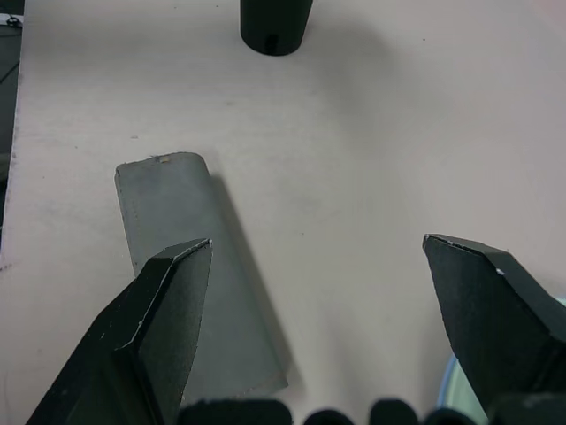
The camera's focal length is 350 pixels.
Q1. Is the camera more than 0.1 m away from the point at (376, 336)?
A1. yes

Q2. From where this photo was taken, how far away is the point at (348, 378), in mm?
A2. about 186 mm

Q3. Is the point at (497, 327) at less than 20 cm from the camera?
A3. yes

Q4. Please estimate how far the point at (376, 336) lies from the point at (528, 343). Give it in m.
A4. about 0.144 m

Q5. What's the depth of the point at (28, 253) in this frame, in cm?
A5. about 19.8 cm

